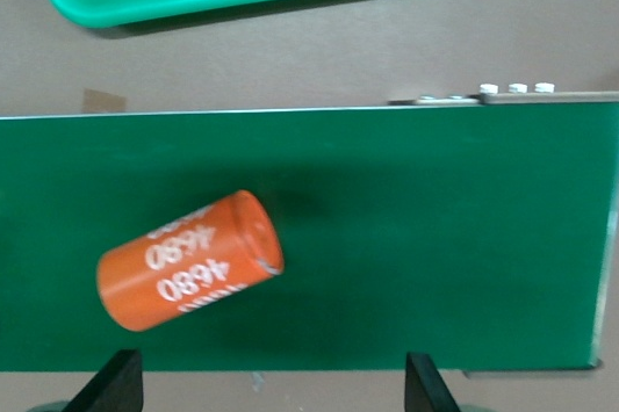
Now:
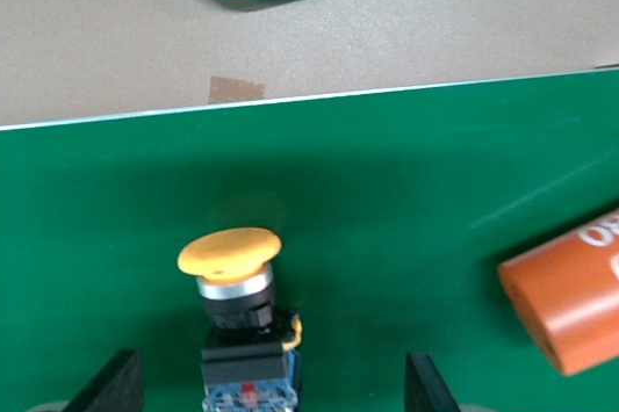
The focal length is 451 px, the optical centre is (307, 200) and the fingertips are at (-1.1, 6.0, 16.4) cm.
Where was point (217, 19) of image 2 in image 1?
[89, 43]
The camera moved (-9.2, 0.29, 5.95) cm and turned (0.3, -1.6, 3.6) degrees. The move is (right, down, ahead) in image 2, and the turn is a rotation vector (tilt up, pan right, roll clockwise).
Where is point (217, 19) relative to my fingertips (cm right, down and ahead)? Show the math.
Same point in image 1: (89, 43)
Lens distortion: small
Without the rotation = (89, 43) rotated by (-0.3, 1.6, -3.6) degrees = (96, 61)
Parallax in x = 96 − 217 = -121 px
Pixels from centre = 96 − 307 = -211 px
Depth = (focal length × move right − pixels from centre × move ahead) ÷ parallax = (451 × (-9.2) − (-211) × 5.95) ÷ (-121) = (-4149.2 − (-1255.45)) ÷ (-121) = -2893.75 ÷ (-121) = 23.9 cm
Right of the camera = (x − centre x) × depth ÷ focal length = (217 − 307) × 23.9 ÷ 451 = -4.8 cm
Down from the camera = (y − centre y) × depth ÷ focal length = (19 − 200) × 23.9 ÷ 451 = -9.6 cm
Offset = (right, down, depth) − fingertips = (-4.8, -9.6, 23.9) − (-1.1, 6.0, 16.4) = (-3.7, -15.6, 7.5) cm
Would closing now pinch that exact spot? no
